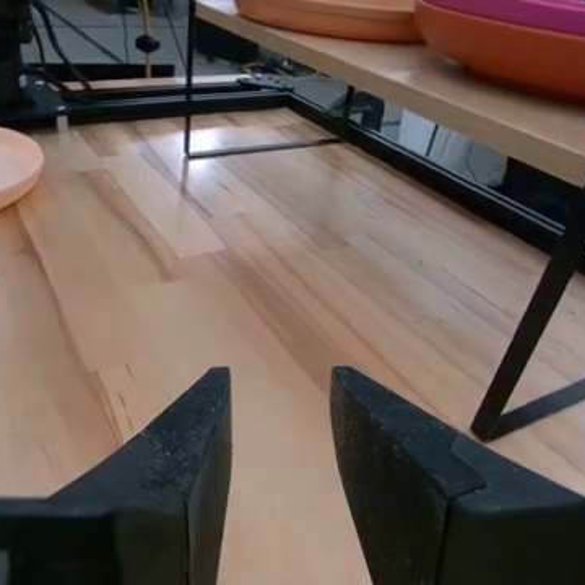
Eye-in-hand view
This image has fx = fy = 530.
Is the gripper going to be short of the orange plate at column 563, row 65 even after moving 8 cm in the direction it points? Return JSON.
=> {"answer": true}
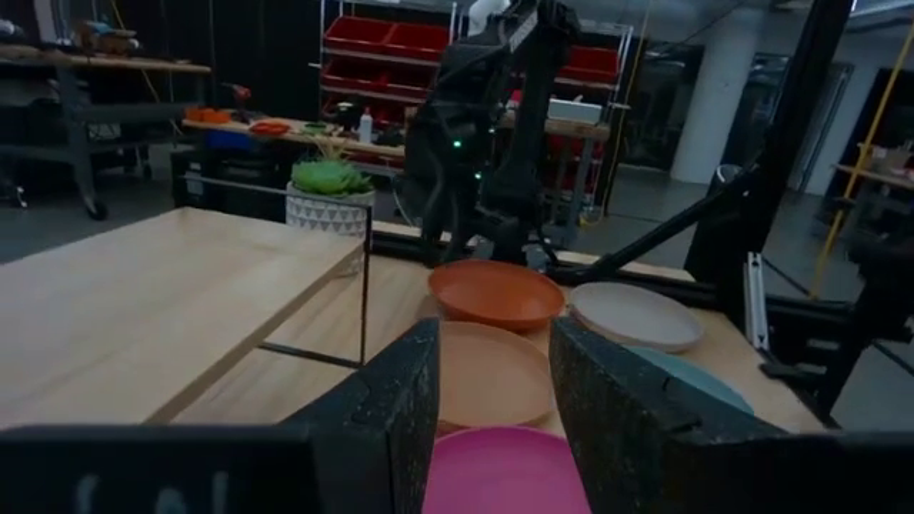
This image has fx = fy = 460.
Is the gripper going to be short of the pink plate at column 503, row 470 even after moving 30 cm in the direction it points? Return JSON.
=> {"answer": false}
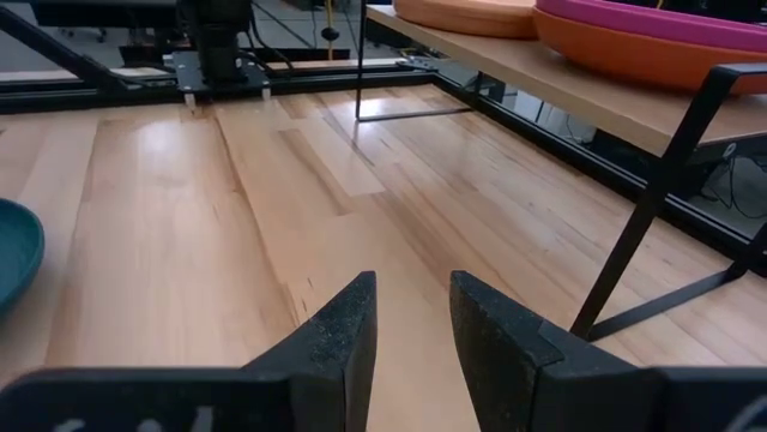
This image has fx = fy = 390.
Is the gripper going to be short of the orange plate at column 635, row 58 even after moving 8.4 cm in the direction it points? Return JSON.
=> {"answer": true}
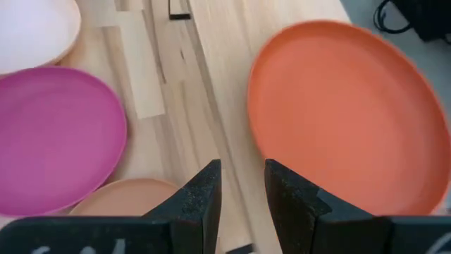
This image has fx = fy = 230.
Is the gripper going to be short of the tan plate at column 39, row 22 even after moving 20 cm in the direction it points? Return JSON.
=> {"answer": true}
